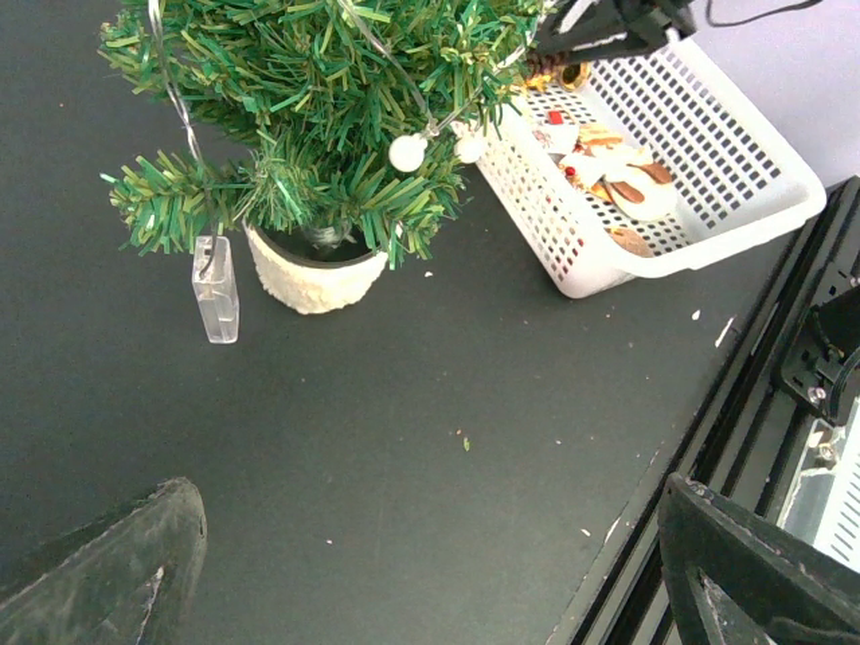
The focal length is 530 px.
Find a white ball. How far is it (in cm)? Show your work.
Pixel: (407, 148)
Opposite edges: (407, 135), (407, 171)
Size in pixels = 171 − 135 = 36 px
Physical size ≈ 1.5 cm
Distance from the camera = focal length × physical size / size in pixels = 530 × 1.5 / 36 = 22.1 cm
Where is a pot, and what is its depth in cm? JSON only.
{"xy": [309, 285], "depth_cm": 33.5}
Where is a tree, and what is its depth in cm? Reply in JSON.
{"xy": [278, 73], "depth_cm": 19.6}
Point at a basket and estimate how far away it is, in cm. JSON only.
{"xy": [747, 188], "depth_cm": 48.4}
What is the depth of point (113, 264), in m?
0.358
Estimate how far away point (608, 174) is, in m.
0.505
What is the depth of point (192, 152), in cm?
22.1
